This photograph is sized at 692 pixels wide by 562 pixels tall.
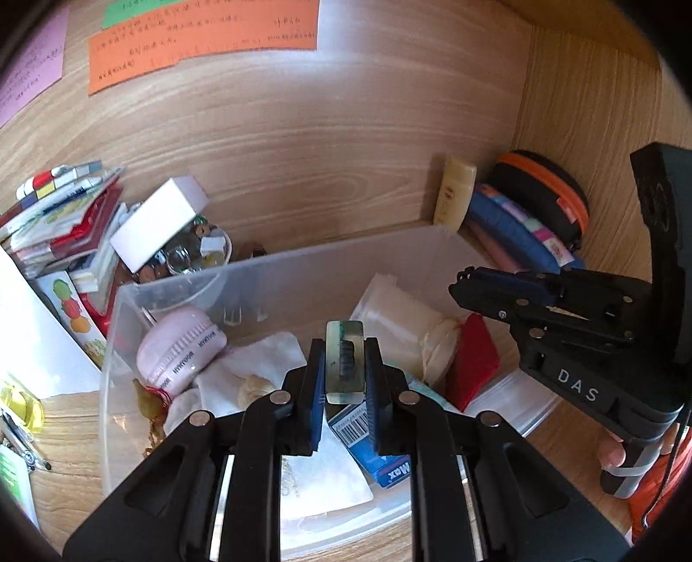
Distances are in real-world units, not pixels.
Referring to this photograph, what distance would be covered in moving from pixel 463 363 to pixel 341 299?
116mm

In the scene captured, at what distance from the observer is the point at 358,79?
0.201 metres

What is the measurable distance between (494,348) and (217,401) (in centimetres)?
13.4

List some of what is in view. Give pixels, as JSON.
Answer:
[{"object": "clear plastic bin", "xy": [277, 268]}]

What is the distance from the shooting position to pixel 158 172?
181 mm

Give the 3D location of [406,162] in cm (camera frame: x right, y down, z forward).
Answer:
(7.2, -14.0, 28.8)

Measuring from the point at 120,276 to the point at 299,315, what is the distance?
157 mm

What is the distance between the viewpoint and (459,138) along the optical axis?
0.948 ft

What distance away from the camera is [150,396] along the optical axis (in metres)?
0.109

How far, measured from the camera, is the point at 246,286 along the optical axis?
17.3 cm

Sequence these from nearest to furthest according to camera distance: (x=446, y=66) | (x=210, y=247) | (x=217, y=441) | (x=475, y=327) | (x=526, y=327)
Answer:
(x=217, y=441), (x=526, y=327), (x=475, y=327), (x=210, y=247), (x=446, y=66)

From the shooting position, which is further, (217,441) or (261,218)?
(261,218)

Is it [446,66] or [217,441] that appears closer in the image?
[217,441]

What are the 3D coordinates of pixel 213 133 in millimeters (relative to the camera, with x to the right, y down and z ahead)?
(-115, -128, 185)

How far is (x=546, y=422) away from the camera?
15.0 centimetres

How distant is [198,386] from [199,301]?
0.073 m

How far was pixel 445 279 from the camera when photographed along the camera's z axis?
0.221 metres

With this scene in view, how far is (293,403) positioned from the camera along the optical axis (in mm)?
77
